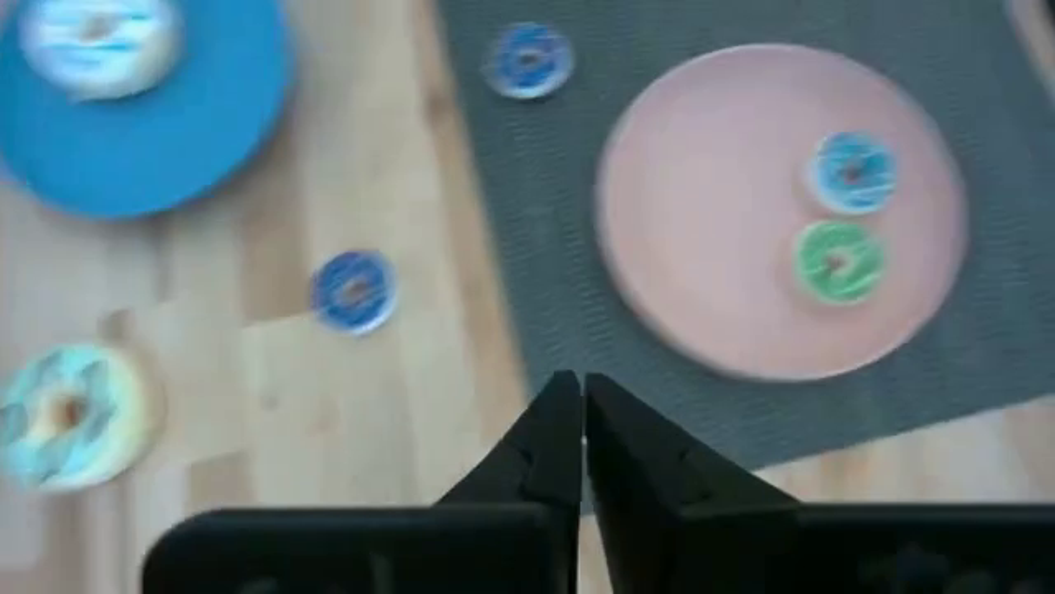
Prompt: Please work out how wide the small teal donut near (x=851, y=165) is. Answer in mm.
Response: 45 millimeters

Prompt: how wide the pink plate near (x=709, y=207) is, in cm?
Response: 20.0 centimeters

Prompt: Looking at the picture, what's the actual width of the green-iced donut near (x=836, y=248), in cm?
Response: 4.7 centimeters

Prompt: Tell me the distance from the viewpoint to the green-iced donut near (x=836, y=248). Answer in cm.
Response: 29.5 centimeters

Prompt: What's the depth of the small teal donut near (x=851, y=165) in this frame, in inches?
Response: 12.0 inches

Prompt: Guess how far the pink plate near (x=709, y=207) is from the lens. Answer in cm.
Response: 31.8 centimeters

